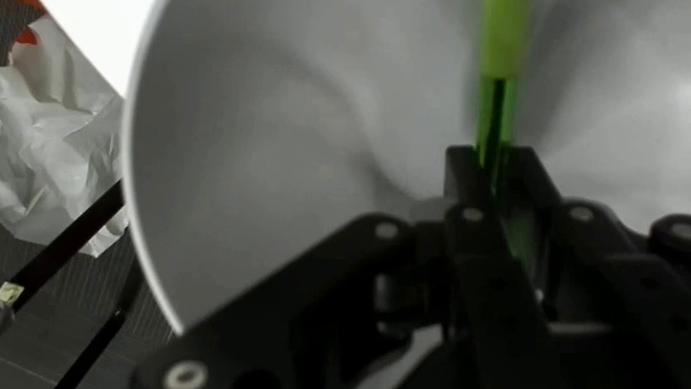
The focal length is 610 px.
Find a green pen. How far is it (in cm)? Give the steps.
Position in the image: (507, 9)
Opposite edges: (480, 25), (527, 29)
Size in the image = √((527 - 480)² + (29 - 25)²) = 47 px
Actual size ≈ 1.1 cm
Depth = focal length × actual size / size in the image = 610 × 1.1 / 47 = 14.3 cm
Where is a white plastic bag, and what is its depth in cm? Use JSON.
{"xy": [47, 152], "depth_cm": 80.9}
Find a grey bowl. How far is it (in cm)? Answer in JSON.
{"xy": [238, 92], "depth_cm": 14.3}
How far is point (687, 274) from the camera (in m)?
0.115
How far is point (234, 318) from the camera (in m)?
0.096
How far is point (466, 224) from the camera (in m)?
0.124
